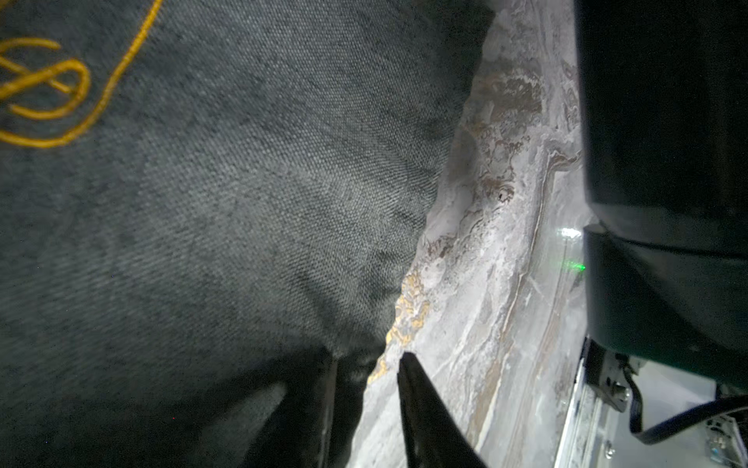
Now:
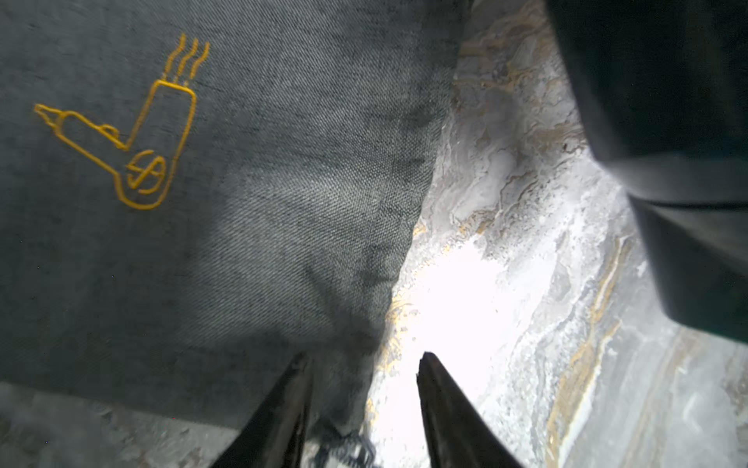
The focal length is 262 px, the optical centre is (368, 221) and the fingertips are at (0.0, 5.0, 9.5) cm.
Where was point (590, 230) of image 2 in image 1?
[506, 266]
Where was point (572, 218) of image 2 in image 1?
[498, 255]
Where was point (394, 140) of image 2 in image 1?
[408, 146]
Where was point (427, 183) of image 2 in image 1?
[435, 196]
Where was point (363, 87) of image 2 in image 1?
[382, 81]
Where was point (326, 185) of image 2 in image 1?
[350, 175]
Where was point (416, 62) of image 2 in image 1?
[438, 77]
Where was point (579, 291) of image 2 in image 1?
[496, 316]
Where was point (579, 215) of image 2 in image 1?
[502, 253]
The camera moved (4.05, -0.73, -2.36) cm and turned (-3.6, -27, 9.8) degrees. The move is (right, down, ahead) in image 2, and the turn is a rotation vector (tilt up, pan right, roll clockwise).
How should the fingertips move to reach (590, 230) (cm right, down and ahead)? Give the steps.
Same point in image 1: (506, 266)
Lens distortion: small
Corrected for the turn = (506, 266) rotated by (3.6, 27, -9.8) degrees = (745, 217)
Shift in x = 745 - 590 = 155 px
Pixels from centre = 745 - 368 = 377 px
Depth = (focal length · move right - pixels from centre · move ahead) / shift = (262 · 4.05 - 377 · (-2.36)) / 155 = (1061.1 - (-889.72)) / 155 = 1950.82 / 155 = 12.6 cm
Right of the camera = (x - centre x) · depth / focal length = (590 - 368) · 12.6 / 262 = 10.7 cm
Down from the camera = (y - centre y) · depth / focal length = (230 - 221) · 12.6 / 262 = 0.4 cm
Offset = (right, down, depth) - fingertips = (10.7, 0.4, 12.6) - (0.0, 5.0, 9.5) = (10.7, -4.6, 3.1) cm
Would the fingertips close on that exact spot? no
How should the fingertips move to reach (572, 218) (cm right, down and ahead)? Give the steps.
Same point in image 1: (498, 255)
Lens distortion: small
Corrected for the turn = (498, 255) rotated by (3.6, 27, -9.8) degrees = (724, 203)
Shift in x = 724 - 572 = 152 px
Pixels from centre = 724 - 368 = 356 px
Depth = (focal length · move right - pixels from centre · move ahead) / shift = (262 · 4.05 - 356 · (-2.36)) / 152 = (1061.1 - (-840.16)) / 152 = 1901.26 / 152 = 12.5 cm
Right of the camera = (x - centre x) · depth / focal length = (572 - 368) · 12.5 / 262 = 9.7 cm
Down from the camera = (y - centre y) · depth / focal length = (218 - 221) · 12.5 / 262 = -0.1 cm
Offset = (right, down, depth) - fingertips = (9.7, -0.1, 12.5) - (0.0, 5.0, 9.5) = (9.7, -5.1, 3.0) cm
Would the fingertips close on that exact spot? no
